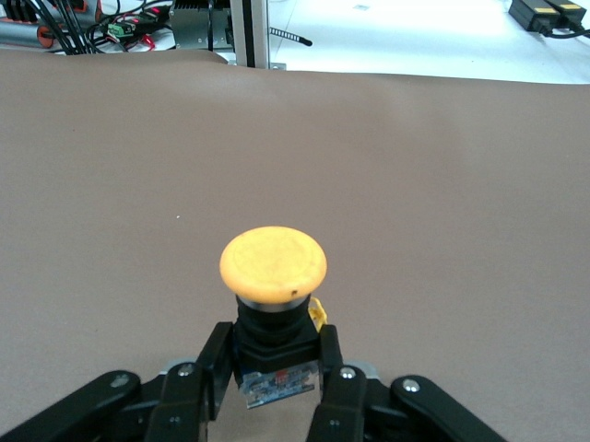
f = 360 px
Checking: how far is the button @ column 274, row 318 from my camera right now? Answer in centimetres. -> Approximately 13cm.
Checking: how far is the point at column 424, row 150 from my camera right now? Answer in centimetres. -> Approximately 36cm.
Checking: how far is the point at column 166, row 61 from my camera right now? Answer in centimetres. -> Approximately 48cm.
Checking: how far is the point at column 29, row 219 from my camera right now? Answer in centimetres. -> Approximately 29cm.
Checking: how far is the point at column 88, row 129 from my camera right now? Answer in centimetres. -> Approximately 37cm.
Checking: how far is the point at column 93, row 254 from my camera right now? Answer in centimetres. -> Approximately 26cm.
